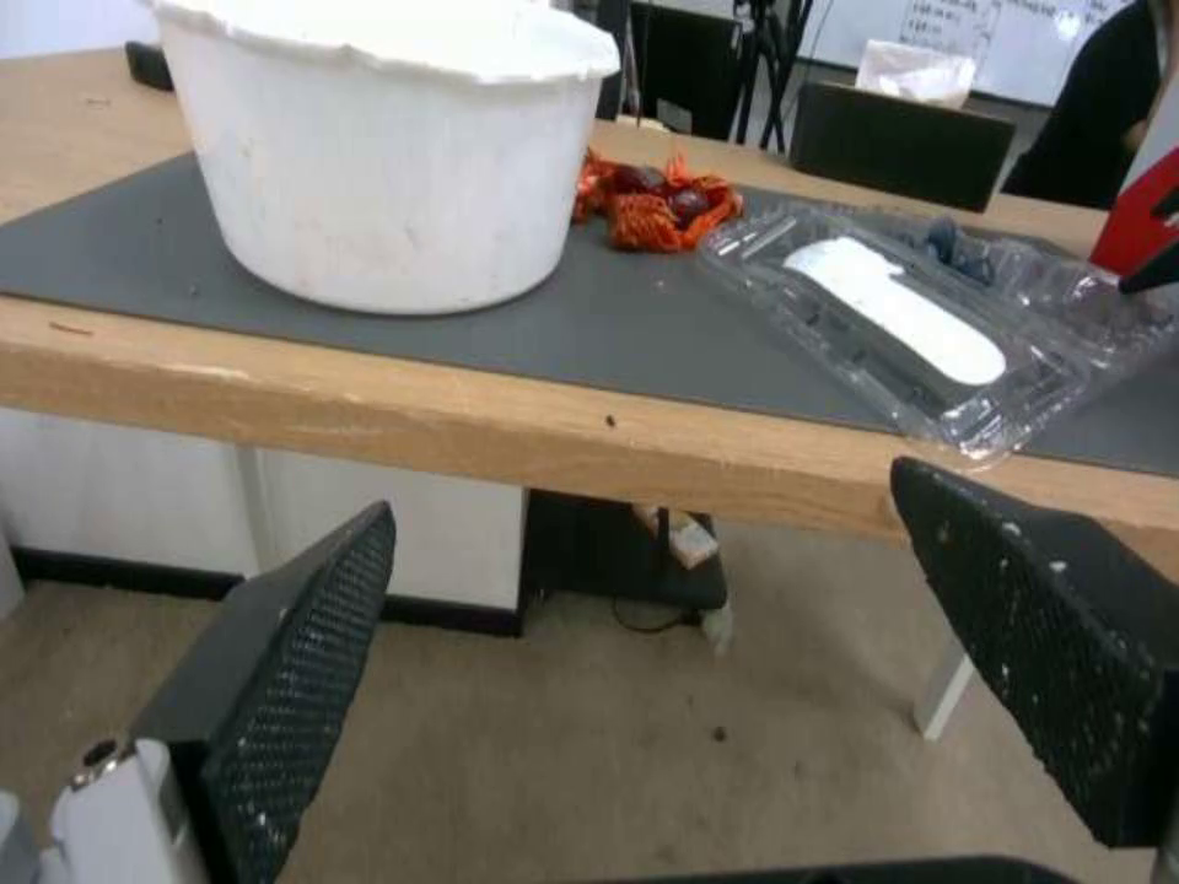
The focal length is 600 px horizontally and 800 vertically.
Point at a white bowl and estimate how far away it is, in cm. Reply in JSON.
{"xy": [382, 147], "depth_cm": 23.3}
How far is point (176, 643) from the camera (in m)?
1.074
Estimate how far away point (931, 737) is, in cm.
115.8
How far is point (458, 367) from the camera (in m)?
0.256
